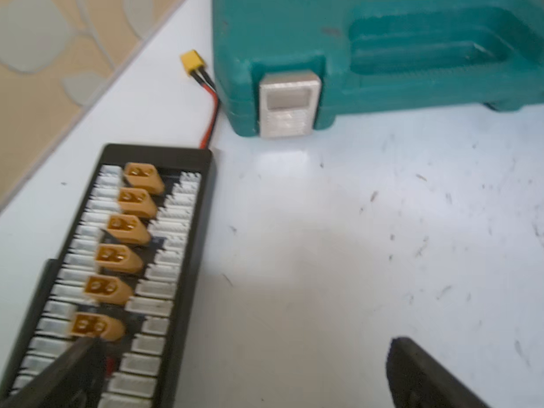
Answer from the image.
The Euclidean distance from the gripper fingertips to the black connector board at column 122, row 288 is 6.5 cm.
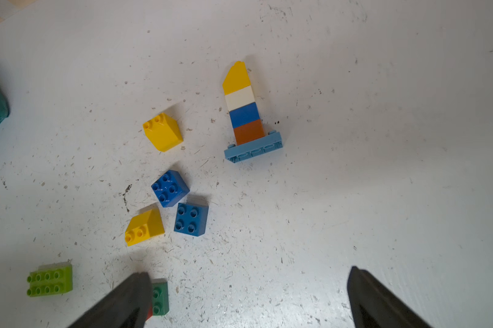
The Euclidean distance from the gripper fingertips to the upright tower at column 243, row 117 is 16.9 cm.
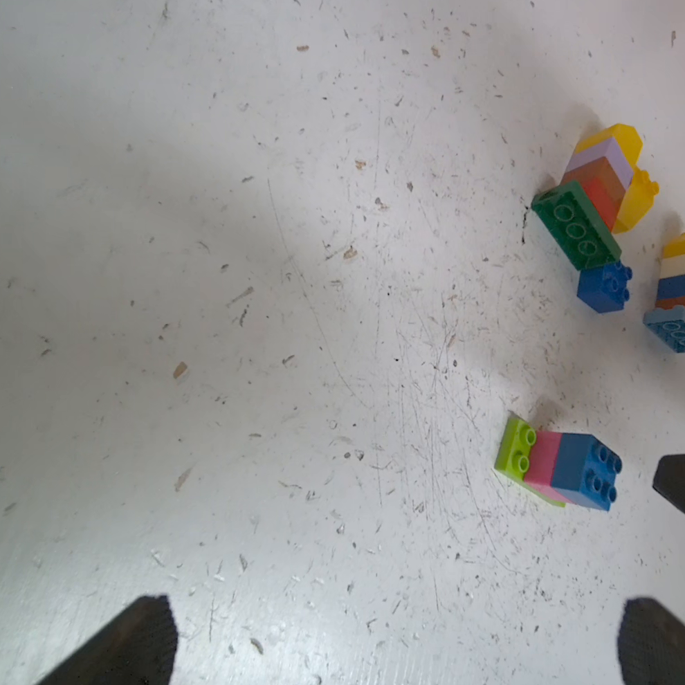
The Euclidean distance from the gripper fingertips to the blue brick at column 605, row 286 is 29.2 cm.
